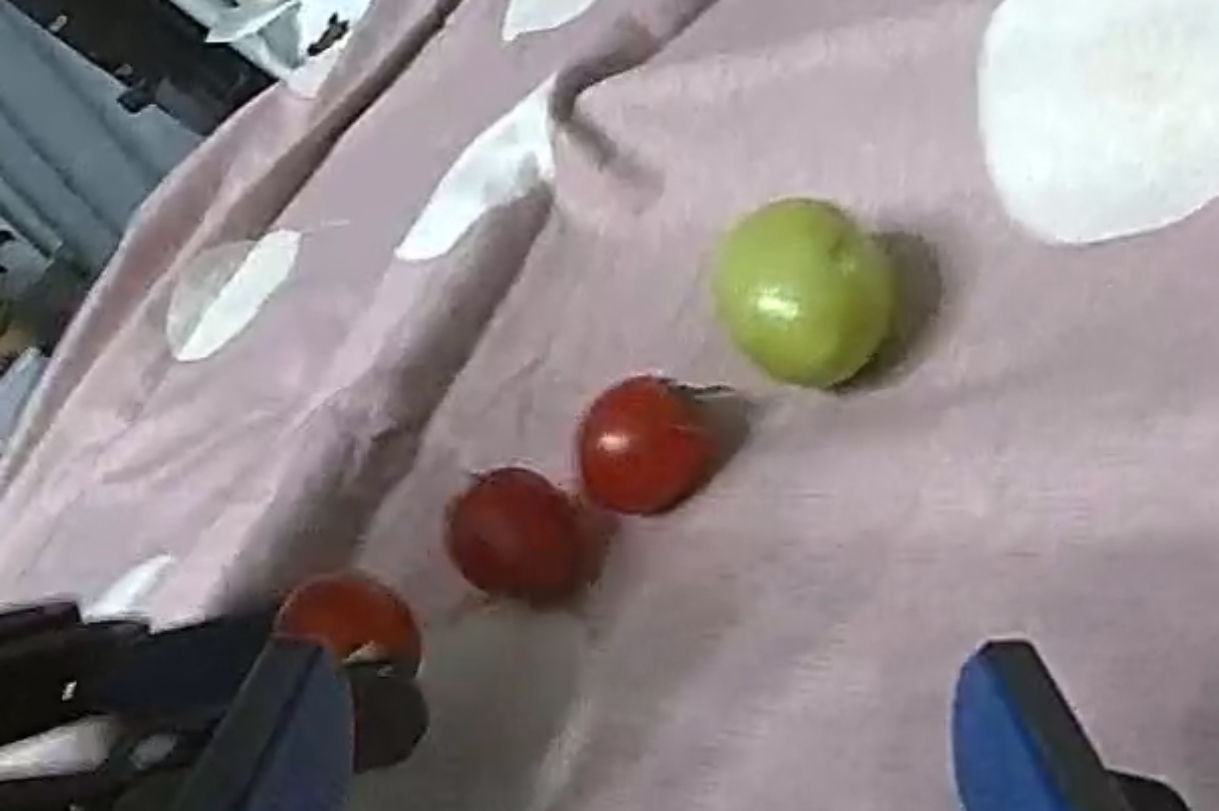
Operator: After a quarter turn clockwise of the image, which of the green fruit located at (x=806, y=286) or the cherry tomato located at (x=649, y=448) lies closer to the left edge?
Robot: the cherry tomato
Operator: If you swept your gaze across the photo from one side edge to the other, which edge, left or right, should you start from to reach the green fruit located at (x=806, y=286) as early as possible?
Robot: right
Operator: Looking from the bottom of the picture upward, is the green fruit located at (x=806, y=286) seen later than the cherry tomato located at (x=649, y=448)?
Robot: yes
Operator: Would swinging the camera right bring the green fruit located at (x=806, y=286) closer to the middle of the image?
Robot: yes
